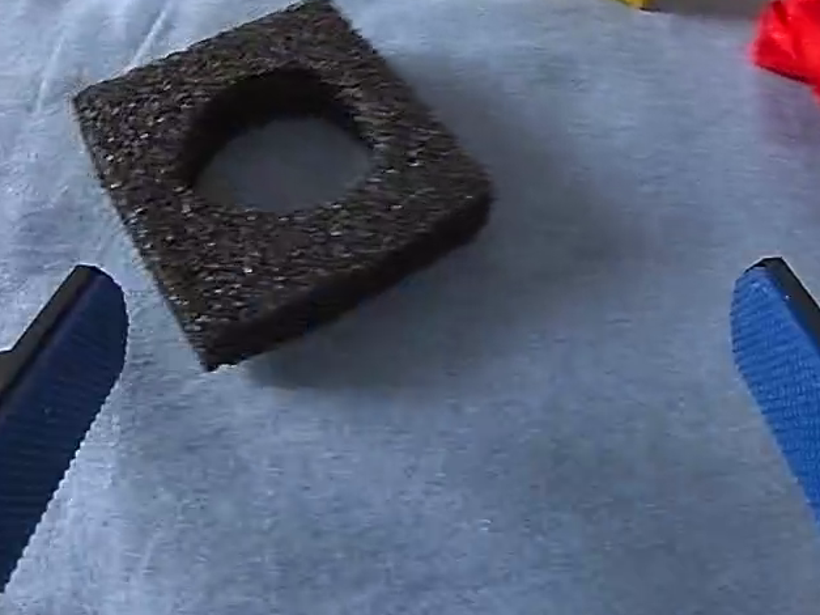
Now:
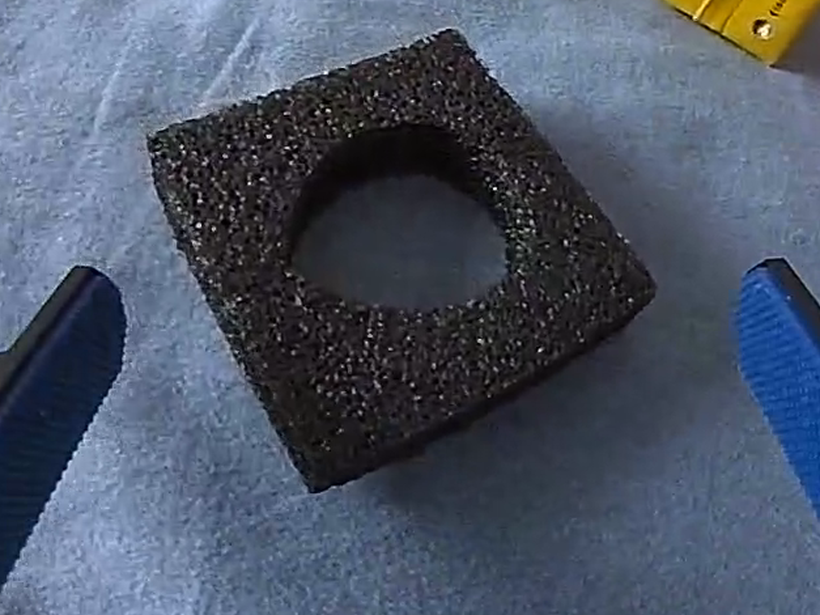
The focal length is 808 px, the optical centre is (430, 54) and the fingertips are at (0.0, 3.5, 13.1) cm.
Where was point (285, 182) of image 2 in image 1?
[179, 121]
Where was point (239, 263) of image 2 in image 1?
[140, 183]
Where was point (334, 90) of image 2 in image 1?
[220, 49]
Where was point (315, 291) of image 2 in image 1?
[199, 200]
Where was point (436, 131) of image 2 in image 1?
[303, 74]
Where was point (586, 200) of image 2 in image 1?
[431, 119]
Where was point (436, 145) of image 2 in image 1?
[308, 87]
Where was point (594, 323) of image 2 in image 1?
[435, 216]
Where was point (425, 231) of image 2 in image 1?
[303, 157]
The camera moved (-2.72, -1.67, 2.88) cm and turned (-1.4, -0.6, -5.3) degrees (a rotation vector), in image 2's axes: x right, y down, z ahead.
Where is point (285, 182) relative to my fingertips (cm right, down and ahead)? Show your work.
In image 1: (179, 121)
Lens distortion: small
Without the rotation = (179, 121) rotated by (1.4, 0.6, 5.3) degrees = (184, 78)
Parallax in y = 78 - 182 = -104 px
Pixels from centre = 78 - 54 = 24 px
Depth = (focal length * move down - pixels from centre * move ahead) / parallax = (808 * (-1.67) - 24 * 2.88) / (-104) = (-1349.36 - 69.12) / (-104) = -1418.48 / (-104) = 13.6 cm
Right of the camera = (x - centre x) * depth / focal length = (285 - 430) * 13.6 / 808 = -2.4 cm
Down from the camera = (y - centre y) * depth / focal length = (182 - 54) * 13.6 / 808 = 2.2 cm
From the fingertips = (right, down, depth) - fingertips = (-2.4, 2.2, 13.6) - (0.0, 3.5, 13.1) = (-2.4, -1.3, 0.5) cm
Is that point where the fingertips would close? maybe
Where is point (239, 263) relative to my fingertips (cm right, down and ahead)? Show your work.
In image 1: (140, 183)
Lens distortion: noticeable, but triangulation still works here
Without the rotation = (140, 183) rotated by (1.4, 0.6, 5.3) degrees = (141, 136)
Parallax in y = 136 - 263 = -127 px
Pixels from centre = 136 - 54 = 82 px
Depth = (focal length * move down - pixels from centre * move ahead) / parallax = (808 * (-1.67) - 82 * 2.88) / (-127) = (-1349.36 - 236.16) / (-127) = -1585.52 / (-127) = 12.5 cm
Right of the camera ~ -3.1 cm
Down from the camera ~ 3.4 cm
From the fingertips = (right, down, depth) - fingertips = (-3.1, 3.4, 12.5) - (0.0, 3.5, 13.1) = (-3.1, -0.1, -0.6) cm
Is that point where the fingertips would close? maybe
